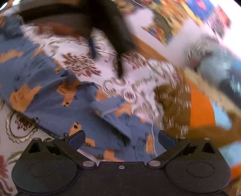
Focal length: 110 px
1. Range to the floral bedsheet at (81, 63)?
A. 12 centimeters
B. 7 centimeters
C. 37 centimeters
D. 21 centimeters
C. 37 centimeters
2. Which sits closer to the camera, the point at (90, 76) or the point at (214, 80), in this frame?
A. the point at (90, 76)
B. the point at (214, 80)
A. the point at (90, 76)
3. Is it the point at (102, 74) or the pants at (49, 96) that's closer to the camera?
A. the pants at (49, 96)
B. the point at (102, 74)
A. the pants at (49, 96)
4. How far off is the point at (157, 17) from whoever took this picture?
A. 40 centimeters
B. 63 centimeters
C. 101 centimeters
B. 63 centimeters
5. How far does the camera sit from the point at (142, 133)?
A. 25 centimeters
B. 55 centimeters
A. 25 centimeters
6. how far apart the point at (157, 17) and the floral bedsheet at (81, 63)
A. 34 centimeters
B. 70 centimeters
B. 70 centimeters
